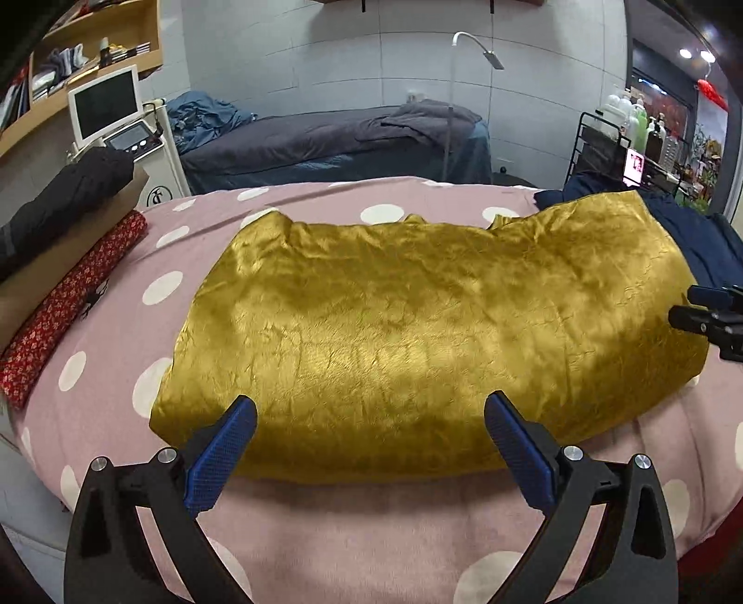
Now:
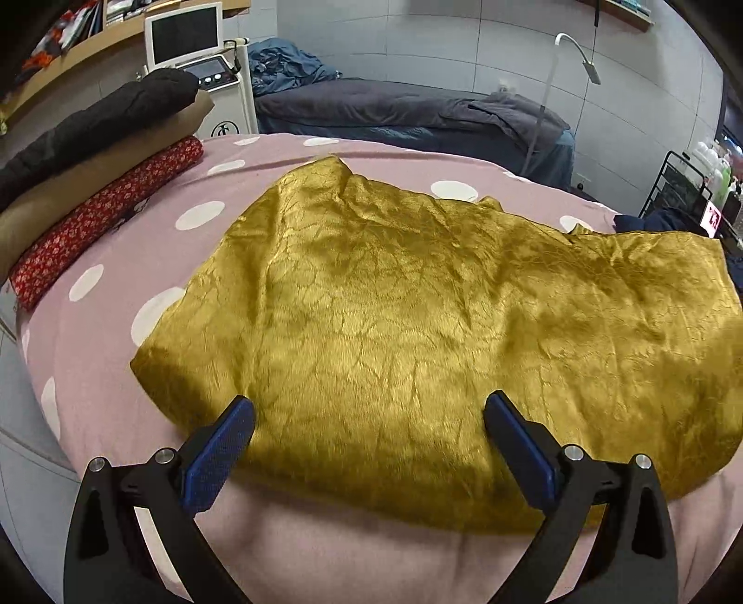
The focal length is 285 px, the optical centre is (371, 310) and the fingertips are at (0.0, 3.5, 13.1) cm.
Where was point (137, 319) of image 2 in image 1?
[136, 394]
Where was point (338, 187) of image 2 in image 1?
[284, 235]
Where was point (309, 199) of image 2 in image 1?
[261, 251]
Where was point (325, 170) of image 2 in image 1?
[269, 224]
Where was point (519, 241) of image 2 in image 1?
[448, 241]
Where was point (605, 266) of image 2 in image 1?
[529, 244]
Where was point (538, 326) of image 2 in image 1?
[480, 298]
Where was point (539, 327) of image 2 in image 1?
[481, 299]
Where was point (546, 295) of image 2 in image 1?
[482, 274]
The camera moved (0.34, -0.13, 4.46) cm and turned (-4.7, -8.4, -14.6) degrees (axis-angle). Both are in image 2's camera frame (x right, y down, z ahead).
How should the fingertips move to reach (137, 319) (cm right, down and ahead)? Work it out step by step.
In image 1: (136, 394)
Lens distortion: too large to triangulate
Estimated depth ≈ 20.9 cm
Right of the camera ≈ -22.9 cm
Down from the camera ≈ 0.9 cm
Offset = (right, down, depth) − fingertips = (-22.9, 0.9, 20.9) − (0.0, 3.5, 13.1) = (-22.9, -2.6, 7.8) cm
Between the fingers? no
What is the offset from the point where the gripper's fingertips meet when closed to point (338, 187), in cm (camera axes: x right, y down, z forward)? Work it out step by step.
In image 1: (284, 235)
Lens distortion: too large to triangulate
Estimated depth ≈ 20.2 cm
Right of the camera ≈ -2.5 cm
Down from the camera ≈ -9.4 cm
Offset = (right, down, depth) − fingertips = (-2.5, -9.4, 20.2) − (0.0, 3.5, 13.1) = (-2.5, -12.9, 7.1) cm
Between the fingers? no
